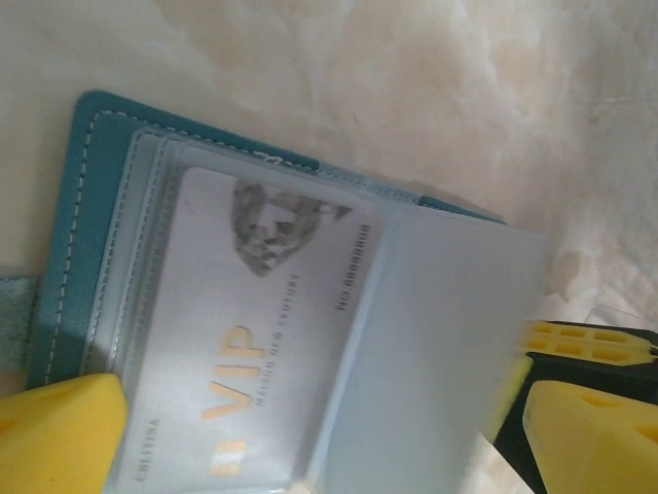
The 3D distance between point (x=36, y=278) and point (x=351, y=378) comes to 9 cm.
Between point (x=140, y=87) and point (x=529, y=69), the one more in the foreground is point (x=140, y=87).
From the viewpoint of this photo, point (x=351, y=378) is 13 cm away.
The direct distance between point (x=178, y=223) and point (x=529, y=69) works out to 14 cm.
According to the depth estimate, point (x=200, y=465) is 11 cm from the camera.
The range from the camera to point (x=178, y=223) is 9 cm.
